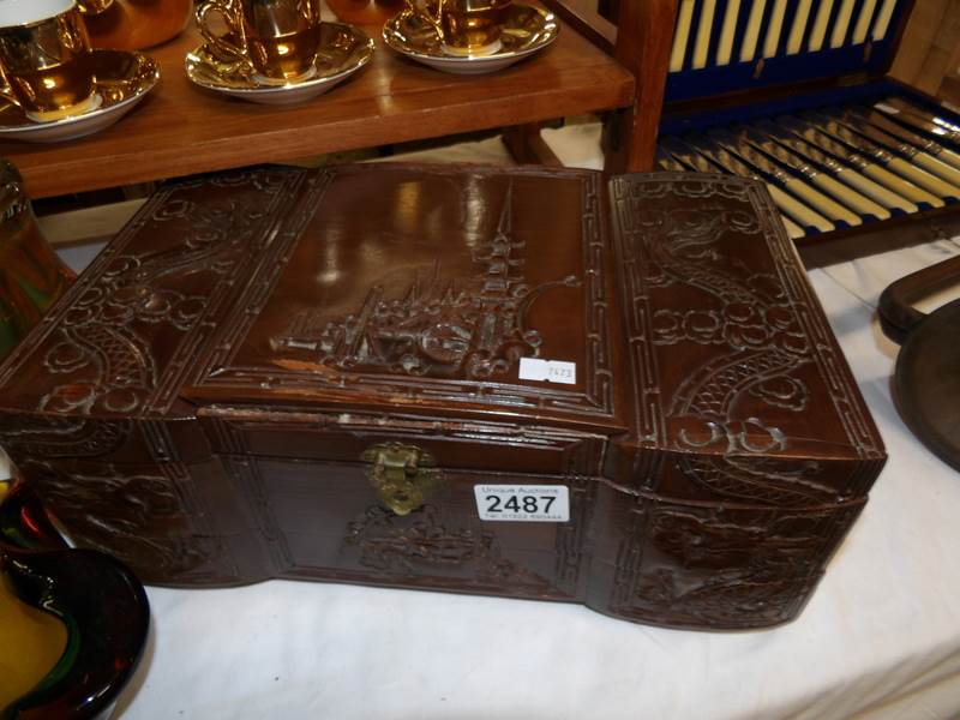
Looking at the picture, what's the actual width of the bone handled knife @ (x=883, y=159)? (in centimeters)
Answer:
About 2.2 cm.
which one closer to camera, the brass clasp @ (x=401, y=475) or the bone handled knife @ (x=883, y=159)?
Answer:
The brass clasp.
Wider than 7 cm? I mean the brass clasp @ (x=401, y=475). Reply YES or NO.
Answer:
NO.
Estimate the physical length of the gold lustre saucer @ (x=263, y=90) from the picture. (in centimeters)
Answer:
About 10.7 cm.
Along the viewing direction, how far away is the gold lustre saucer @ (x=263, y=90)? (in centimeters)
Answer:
About 51.8 cm.
